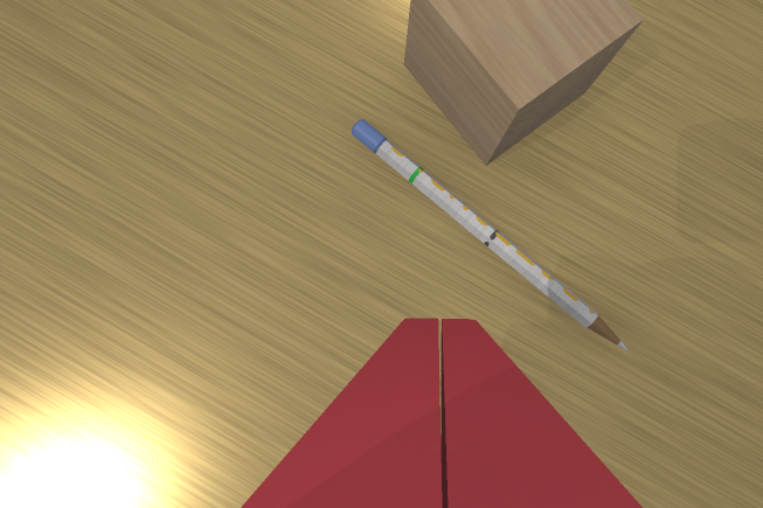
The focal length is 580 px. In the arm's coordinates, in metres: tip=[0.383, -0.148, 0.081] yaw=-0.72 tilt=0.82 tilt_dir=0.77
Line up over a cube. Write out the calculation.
Cube: pixel (513, 32)
Spot straight below the gripper: (407, 342)
Offset right in the picture ≈ 0.027 m
Offset up in the picture ≈ 0.094 m
Picture right, in the arm's axes = (cos(yaw), sin(yaw)) = (cos(-0.72), sin(-0.72)) = (0.752, -0.659)
Picture up, in the arm's axes = (-sin(yaw), cos(yaw)) = (0.659, 0.752)
Move = offset right · picture right + offset up · picture up = 0.027 · (0.752, -0.659) + 0.094 · (0.659, 0.752) = (0.082, 0.053) m
Goal = tip + move = (0.383, -0.148) + (0.082, 0.053) = (0.465, -0.095) m
Distance to move = √(0.082² + 0.053²) = 0.098 m
Lined up before the move (within 0.02 m)? 0.098 ≥ 0.02, so no
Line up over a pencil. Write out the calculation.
Pencil: pixel (483, 230)
Spot straight below the gripper: (407, 342)
Offset right in the picture ≈ 0.025 m
Offset up in the picture ≈ 0.041 m
Picture right, in the arm's axes = (cos(yaw), sin(yaw)) = (cos(-0.72), sin(-0.72)) = (0.752, -0.659)
Picture up, in the arm's axes = (-sin(yaw), cos(yaw)) = (0.659, 0.752)
Move = offset right · picture right + offset up · picture up = 0.025 · (0.752, -0.659) + 0.041 · (0.659, 0.752) = (0.046, 0.014) m
Goal = tip + move = (0.383, -0.148) + (0.046, 0.014) = (0.429, -0.134) m
Distance to move = √(0.046² + 0.014²) = 0.048 m
Lined up before the move (within 0.02 m)? 0.048 ≥ 0.02, so no
